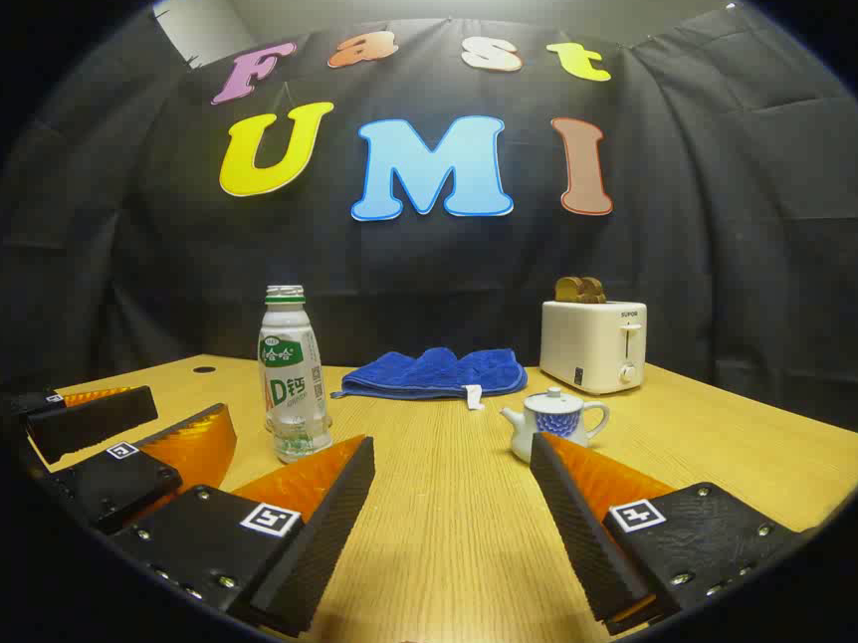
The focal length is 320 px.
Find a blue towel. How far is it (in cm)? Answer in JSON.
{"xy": [433, 373], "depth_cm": 50.8}
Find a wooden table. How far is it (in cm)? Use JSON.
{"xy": [451, 535], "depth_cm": 16.6}
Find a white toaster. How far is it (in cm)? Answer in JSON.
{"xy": [593, 343], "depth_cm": 45.7}
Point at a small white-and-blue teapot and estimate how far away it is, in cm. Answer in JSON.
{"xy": [555, 421], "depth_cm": 26.1}
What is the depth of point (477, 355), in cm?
58.3
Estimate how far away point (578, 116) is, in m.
0.684
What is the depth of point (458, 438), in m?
0.342
